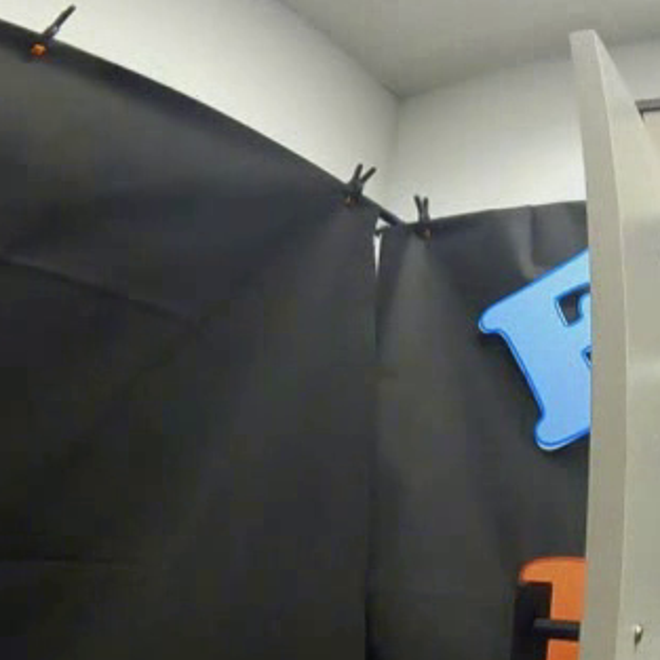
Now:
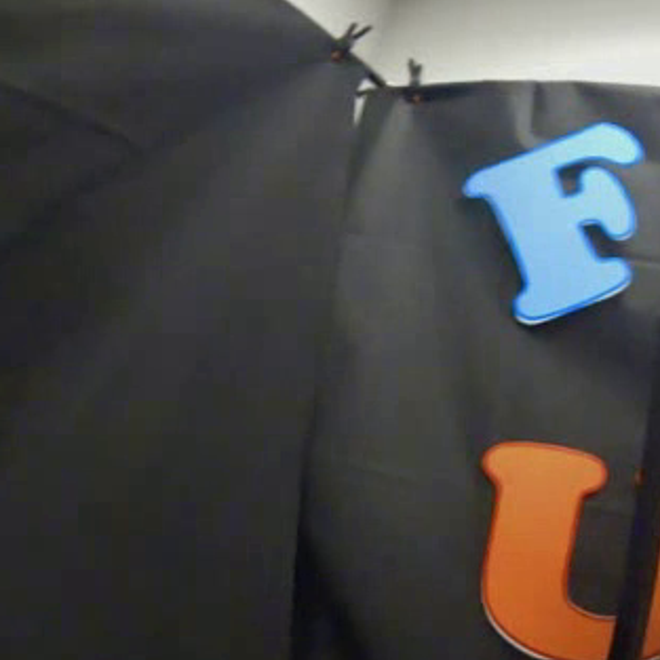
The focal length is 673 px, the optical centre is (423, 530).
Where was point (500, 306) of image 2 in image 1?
[523, 435]
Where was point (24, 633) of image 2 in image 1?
out of view
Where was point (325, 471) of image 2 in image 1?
[384, 591]
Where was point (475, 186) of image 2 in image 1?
[488, 321]
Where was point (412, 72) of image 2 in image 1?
[419, 208]
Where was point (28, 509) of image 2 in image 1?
[137, 645]
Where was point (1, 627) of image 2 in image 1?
out of view
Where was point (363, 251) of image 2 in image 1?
[397, 391]
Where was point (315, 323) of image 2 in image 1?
[362, 462]
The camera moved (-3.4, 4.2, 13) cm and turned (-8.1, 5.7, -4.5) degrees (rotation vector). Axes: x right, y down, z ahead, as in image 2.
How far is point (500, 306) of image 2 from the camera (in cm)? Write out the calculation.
In image 1: (523, 435)
Lens distortion: too large to triangulate
Estimated depth: about 87.3 cm
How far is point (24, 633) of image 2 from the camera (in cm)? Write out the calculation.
In image 1: out of view, so can't triangulate
Estimated depth: about 52.5 cm
